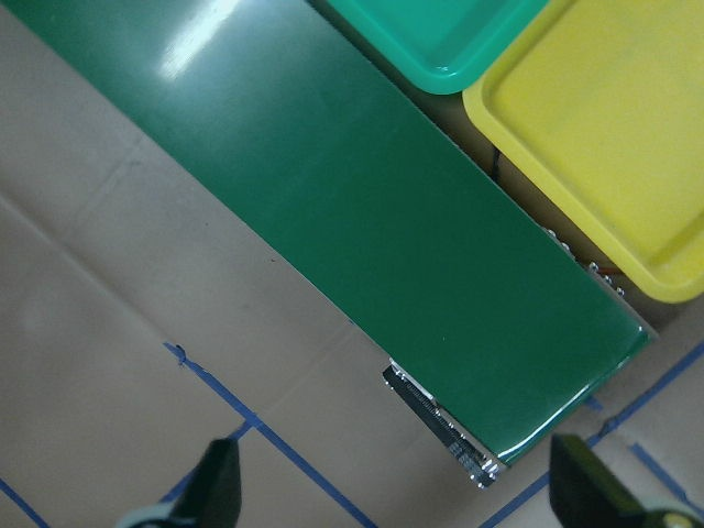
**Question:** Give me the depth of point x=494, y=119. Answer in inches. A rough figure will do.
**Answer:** The camera is 16 inches from point x=494, y=119.

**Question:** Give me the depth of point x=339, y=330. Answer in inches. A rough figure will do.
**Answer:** The camera is 19 inches from point x=339, y=330.

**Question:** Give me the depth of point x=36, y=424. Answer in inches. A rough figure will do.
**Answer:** The camera is 20 inches from point x=36, y=424.

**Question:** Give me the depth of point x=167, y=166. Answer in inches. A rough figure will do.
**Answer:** The camera is 18 inches from point x=167, y=166.

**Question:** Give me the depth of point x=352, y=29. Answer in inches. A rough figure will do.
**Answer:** The camera is 16 inches from point x=352, y=29.

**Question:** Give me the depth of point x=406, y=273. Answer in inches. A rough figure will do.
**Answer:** The camera is 15 inches from point x=406, y=273.

